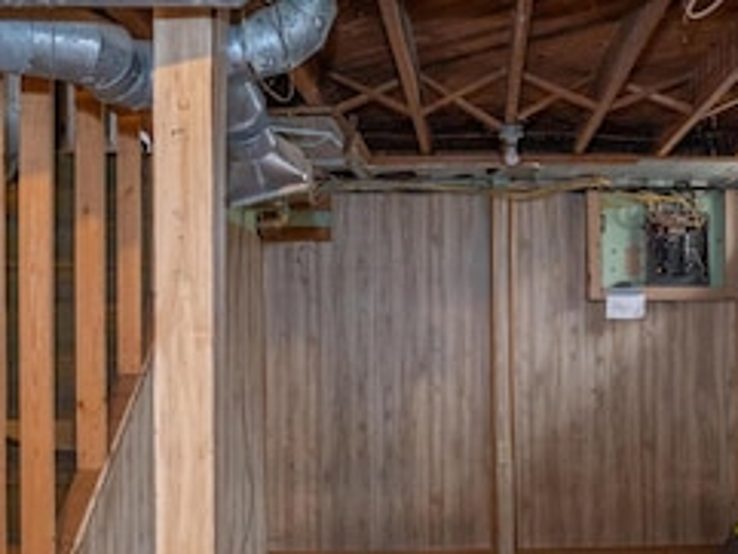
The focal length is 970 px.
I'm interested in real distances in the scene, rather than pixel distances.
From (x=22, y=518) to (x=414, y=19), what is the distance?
214cm

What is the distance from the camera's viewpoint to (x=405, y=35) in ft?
11.0

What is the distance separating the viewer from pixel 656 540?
5.72m

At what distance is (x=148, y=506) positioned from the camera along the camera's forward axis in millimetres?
3854

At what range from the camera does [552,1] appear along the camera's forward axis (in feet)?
11.1

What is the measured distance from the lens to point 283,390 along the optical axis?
592 cm

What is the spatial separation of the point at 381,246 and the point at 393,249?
8cm

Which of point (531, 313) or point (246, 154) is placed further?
point (531, 313)

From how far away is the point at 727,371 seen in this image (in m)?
5.77

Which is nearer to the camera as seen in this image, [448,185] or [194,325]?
[194,325]

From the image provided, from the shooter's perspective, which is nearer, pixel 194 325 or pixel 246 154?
pixel 194 325

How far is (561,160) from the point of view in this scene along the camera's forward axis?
5144 millimetres

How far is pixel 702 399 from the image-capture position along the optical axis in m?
5.77

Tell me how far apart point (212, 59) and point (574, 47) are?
69.2 inches

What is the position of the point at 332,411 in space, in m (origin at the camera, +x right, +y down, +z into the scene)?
(-0.21, 0.83, 5.89)

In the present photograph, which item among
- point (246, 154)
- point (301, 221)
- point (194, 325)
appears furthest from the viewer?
point (301, 221)

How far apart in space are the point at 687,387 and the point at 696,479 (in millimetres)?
560

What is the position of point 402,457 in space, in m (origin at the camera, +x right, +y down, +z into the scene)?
(0.22, 1.10, 5.83)

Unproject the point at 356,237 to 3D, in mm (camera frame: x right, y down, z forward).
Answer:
(-59, -231, 5963)

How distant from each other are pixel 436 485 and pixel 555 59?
2.81 meters

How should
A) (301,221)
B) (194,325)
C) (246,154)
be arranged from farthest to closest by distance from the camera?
(301,221)
(246,154)
(194,325)

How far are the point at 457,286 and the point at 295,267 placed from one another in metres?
1.00

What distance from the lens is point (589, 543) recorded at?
5.74m
